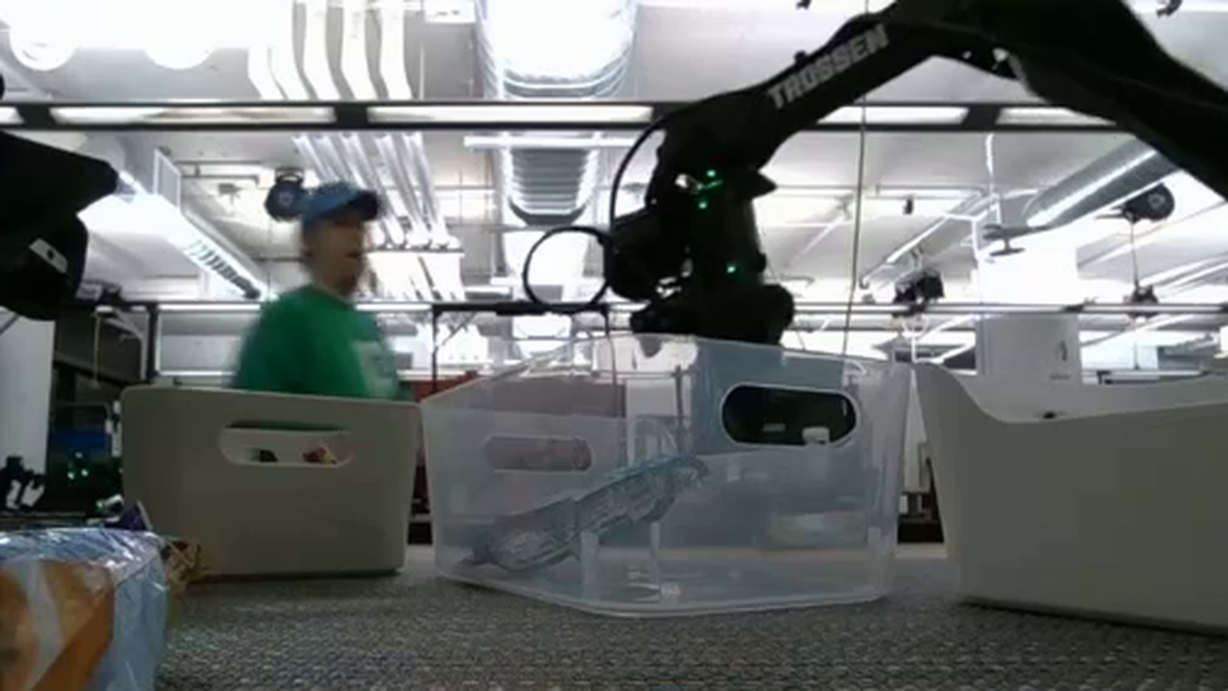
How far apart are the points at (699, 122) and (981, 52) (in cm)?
20.1
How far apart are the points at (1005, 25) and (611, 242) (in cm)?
31.9
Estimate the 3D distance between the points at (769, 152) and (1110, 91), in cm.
23.7
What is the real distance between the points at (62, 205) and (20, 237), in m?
0.031
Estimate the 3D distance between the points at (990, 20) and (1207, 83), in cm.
12.2
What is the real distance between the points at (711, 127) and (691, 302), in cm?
14.5
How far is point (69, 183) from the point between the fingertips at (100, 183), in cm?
1.3
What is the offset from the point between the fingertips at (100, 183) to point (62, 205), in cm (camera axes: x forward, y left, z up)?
-0.1, 1.7, -1.0
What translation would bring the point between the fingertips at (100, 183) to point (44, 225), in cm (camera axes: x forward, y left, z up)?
0.7, 3.0, -1.7
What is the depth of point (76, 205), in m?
0.365
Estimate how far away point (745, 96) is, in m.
0.632
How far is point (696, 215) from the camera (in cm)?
64.6
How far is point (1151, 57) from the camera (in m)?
0.459
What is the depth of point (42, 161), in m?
0.357
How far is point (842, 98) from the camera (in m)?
0.605
